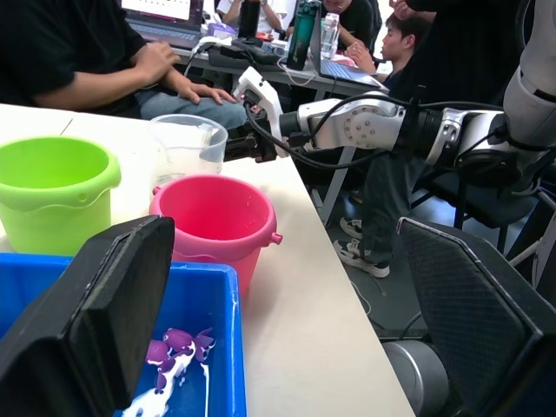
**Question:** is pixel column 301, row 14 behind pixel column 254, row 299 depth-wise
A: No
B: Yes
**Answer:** B

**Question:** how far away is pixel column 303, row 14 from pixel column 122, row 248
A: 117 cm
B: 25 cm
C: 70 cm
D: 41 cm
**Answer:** A

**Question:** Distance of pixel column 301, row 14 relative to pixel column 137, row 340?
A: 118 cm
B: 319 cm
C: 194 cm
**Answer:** A

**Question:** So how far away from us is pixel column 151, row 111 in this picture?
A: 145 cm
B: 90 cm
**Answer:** B

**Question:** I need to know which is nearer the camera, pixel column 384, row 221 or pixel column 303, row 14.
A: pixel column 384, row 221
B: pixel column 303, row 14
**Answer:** B

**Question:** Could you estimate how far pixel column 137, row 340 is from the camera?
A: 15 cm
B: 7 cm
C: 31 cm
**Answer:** B

